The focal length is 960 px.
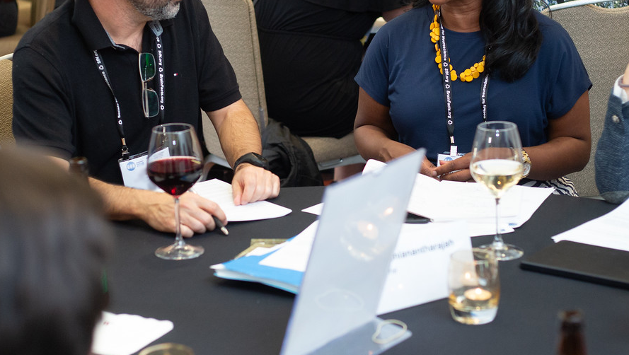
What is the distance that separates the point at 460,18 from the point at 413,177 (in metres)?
1.35

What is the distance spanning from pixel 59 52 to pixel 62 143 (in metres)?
0.21

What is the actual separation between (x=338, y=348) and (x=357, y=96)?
7.44 ft

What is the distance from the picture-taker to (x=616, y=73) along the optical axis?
2928 millimetres

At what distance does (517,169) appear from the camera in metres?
1.64

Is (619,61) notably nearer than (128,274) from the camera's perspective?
No

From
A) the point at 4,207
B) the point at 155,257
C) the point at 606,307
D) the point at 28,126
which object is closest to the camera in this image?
the point at 4,207

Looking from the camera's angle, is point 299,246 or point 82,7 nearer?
point 299,246

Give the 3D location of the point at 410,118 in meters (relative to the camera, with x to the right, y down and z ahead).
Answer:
(0.25, -0.15, 2.52)

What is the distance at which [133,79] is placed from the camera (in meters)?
2.32

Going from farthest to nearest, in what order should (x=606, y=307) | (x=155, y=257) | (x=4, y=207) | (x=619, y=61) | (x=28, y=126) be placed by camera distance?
(x=619, y=61), (x=28, y=126), (x=155, y=257), (x=606, y=307), (x=4, y=207)

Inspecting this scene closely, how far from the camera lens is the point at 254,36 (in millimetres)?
3256

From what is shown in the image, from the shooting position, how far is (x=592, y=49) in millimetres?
2923

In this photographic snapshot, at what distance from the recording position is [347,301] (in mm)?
1286

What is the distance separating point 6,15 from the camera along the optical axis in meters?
4.49

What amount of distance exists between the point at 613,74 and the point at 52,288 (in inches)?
99.3

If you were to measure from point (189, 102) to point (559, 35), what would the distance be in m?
0.96

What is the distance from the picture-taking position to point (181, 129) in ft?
5.84

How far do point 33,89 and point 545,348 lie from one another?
1.36m

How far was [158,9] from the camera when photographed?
2277mm

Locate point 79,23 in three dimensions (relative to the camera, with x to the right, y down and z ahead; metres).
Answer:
(-0.55, -0.36, 2.23)

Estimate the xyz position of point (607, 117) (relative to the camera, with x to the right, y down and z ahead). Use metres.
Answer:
(0.64, -0.13, 2.10)
